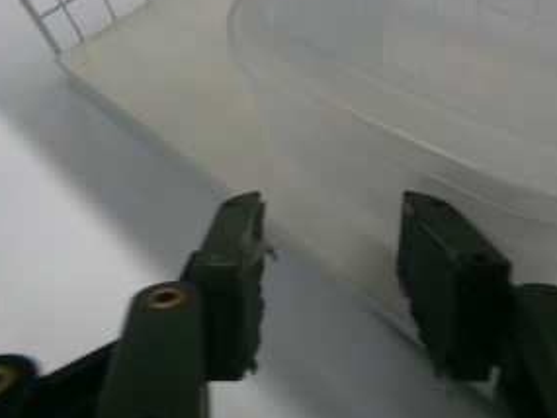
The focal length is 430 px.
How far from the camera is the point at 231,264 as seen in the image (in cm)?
7.5

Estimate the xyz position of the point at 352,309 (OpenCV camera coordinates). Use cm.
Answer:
(2.7, 3.6, 15.3)

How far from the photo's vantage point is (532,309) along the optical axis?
0.210ft

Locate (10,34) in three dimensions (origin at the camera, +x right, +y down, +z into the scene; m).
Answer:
(-0.186, -0.122, 0.299)

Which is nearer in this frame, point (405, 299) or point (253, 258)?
point (253, 258)

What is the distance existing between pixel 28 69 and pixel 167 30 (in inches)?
3.84

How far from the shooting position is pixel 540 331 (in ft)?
0.194

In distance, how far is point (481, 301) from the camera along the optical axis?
0.232 ft

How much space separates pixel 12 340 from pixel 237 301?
0.137 m

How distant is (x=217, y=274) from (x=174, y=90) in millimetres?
161

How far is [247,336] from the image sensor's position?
0.259 ft

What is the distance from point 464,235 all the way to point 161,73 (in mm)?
190

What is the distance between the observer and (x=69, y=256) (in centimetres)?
18.6

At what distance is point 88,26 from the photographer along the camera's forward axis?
0.283 m

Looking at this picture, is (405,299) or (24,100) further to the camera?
(24,100)

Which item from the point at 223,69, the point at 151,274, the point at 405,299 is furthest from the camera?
the point at 223,69

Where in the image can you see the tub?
(509, 116)

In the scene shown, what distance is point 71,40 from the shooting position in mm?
278
